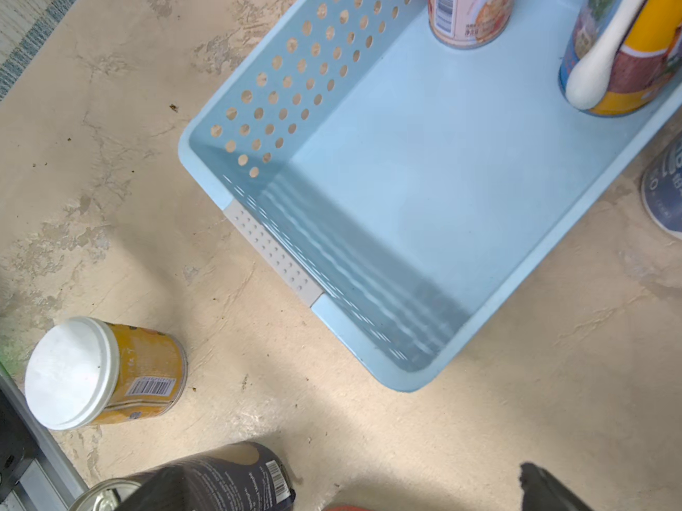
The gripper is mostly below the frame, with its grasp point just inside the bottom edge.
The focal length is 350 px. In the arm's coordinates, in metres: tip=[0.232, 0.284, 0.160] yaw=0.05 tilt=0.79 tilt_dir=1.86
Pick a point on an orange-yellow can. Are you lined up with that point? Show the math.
Orange-yellow can: pixel (104, 373)
Going straight down, the gripper lands at: (403, 443)
Gap right in the picture ≈ -0.178 m
Gap up in the picture ≈ 0.038 m
Picture right, in the arm's axes = (cos(yaw), sin(yaw)) = (cos(0.05), sin(0.05)) = (0.999, 0.050)
Picture up, in the arm's axes = (-sin(yaw), cos(yaw)) = (-0.050, 0.999)
Move = gap right × picture right + gap up × picture up = -0.178 × (0.999, 0.050) + 0.038 × (-0.050, 0.999) = (-0.180, 0.029) m
Target = tip + move = (0.232, 0.284) + (-0.180, 0.029) = (0.052, 0.313) m
Length of the move = √((-0.180)² + 0.029²) = 0.182 m
Lined up (within 0.02 m)? 0.182 ≥ 0.02, so no
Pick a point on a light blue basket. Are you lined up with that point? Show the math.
Light blue basket: pixel (404, 164)
Going straight down, the gripper lands at: (403, 443)
Gap right in the picture ≈ 0.008 m
Gap up in the picture ≈ 0.193 m
Picture right, in the arm's axes = (cos(yaw), sin(yaw)) = (cos(0.05), sin(0.05)) = (0.999, 0.050)
Picture up, in the arm's axes = (-sin(yaw), cos(yaw)) = (-0.050, 0.999)
Move = gap right × picture right + gap up × picture up = 0.008 × (0.999, 0.050) + 0.193 × (-0.050, 0.999) = (-0.002, 0.193) m
Target = tip + move = (0.232, 0.284) + (-0.002, 0.193) = (0.230, 0.477) m
Length of the move = √((-0.002)² + 0.193²) = 0.193 m
Lined up (within 0.02 m)? 0.193 ≥ 0.02, so no
